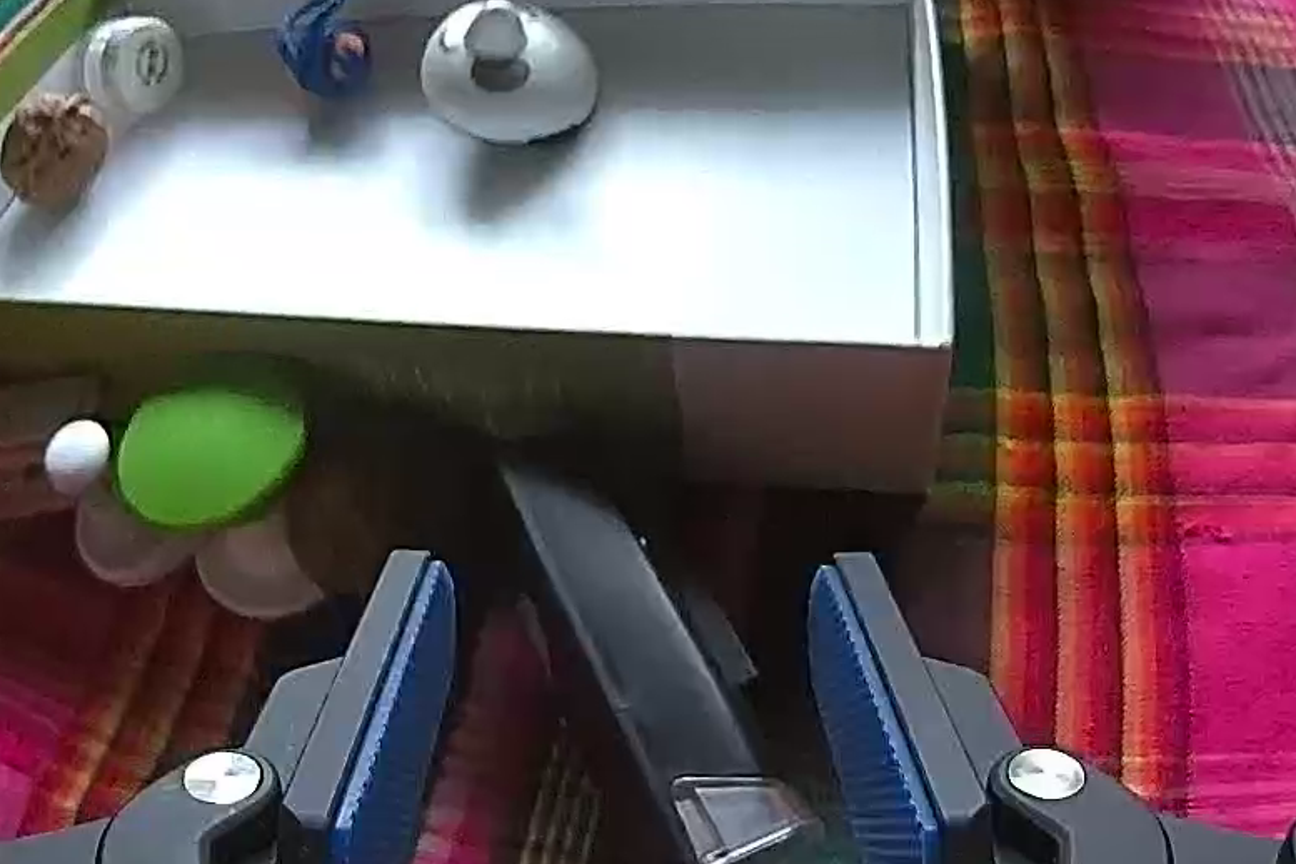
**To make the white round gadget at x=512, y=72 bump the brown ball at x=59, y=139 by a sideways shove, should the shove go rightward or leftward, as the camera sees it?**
leftward

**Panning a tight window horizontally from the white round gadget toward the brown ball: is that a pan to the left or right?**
left

